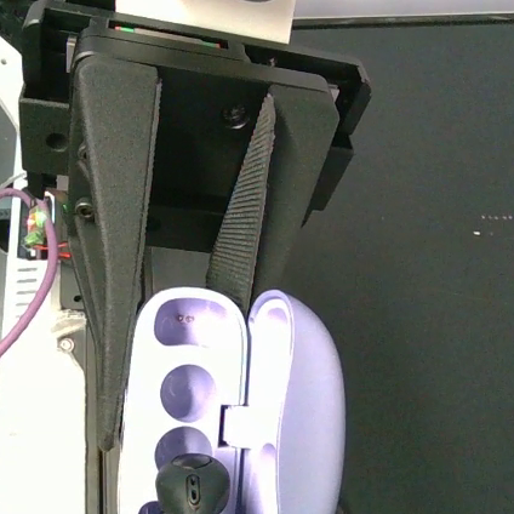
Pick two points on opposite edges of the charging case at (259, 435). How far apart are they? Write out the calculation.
Real span ≈ 4.9 cm
Opposite edges: (123, 424), (343, 442)
Span in pixels = √((343 − 123)² + (442 − 424)²) = 221 px
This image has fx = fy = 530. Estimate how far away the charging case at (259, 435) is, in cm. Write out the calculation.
Depth = focal length × real span / span in pixels = 530 × 4.9 / 221 = 11.8 cm
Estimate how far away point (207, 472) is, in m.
0.12
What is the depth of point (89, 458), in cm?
40.5
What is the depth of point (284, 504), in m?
0.11
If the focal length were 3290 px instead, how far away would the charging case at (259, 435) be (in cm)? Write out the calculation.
Depth = focal length × real span / span in pixels = 3290 × 4.9 / 221 = 72.9 cm
